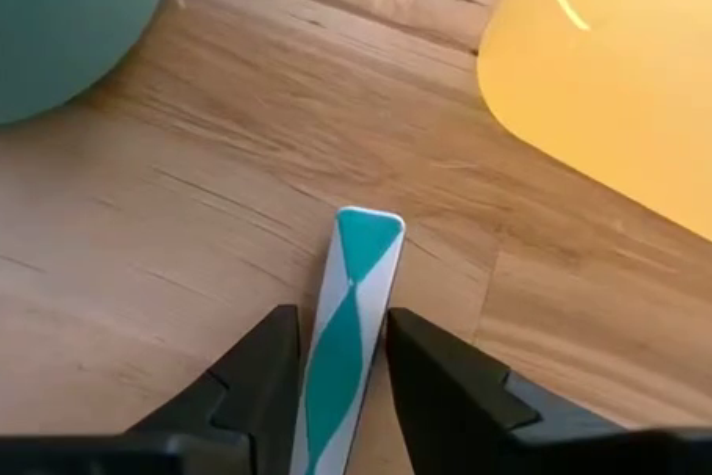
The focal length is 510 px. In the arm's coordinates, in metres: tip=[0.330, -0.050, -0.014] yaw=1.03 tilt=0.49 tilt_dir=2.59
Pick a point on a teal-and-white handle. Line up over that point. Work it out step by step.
Teal-and-white handle: pixel (348, 292)
Going straight down, the gripper lands at: (349, 323)
Gap right in the picture: about -0.001 m
Gap up in the picture: about 0.006 m
Picture right, in the arm's axes = (cos(yaw), sin(yaw)) = (cos(1.03), sin(1.03)) = (0.515, 0.857)
Picture up, in the arm's axes = (-sin(yaw), cos(yaw)) = (-0.857, 0.515)
Move = gap right * picture right + gap up * picture up = -0.001 * (0.515, 0.857) + 0.006 * (-0.857, 0.515) = (-0.006, 0.002) m
Target = tip + move = (0.330, -0.050) + (-0.006, 0.002) = (0.324, -0.048) m
Length of the move = sqrt((-0.006)^2 + 0.002^2) = 0.006 m
Lined up before moving (within 0.02 m)? 0.006 < 0.02, so yes
